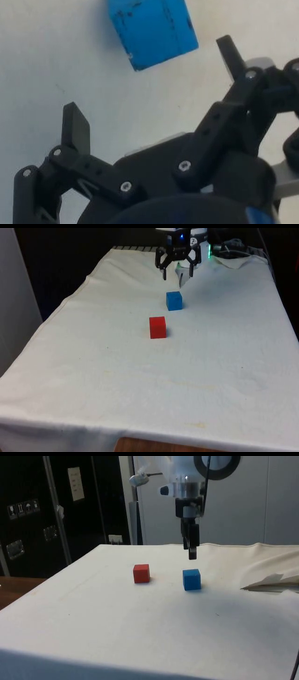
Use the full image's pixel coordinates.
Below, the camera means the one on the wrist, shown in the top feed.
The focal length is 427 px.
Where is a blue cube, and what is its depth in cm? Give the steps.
Location: (153, 14)
Opposite edges: (115, 29), (184, 2)
Span in pixels = sqrt((184 - 115)^2 + (29 - 2)^2) = 74 px
Real span: about 4.9 cm
Distance from the camera = focal length * real span / span in pixels = 427 * 4.9 / 74 = 28.3 cm
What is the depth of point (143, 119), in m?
0.41
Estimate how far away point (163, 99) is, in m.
0.39
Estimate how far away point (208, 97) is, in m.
0.39
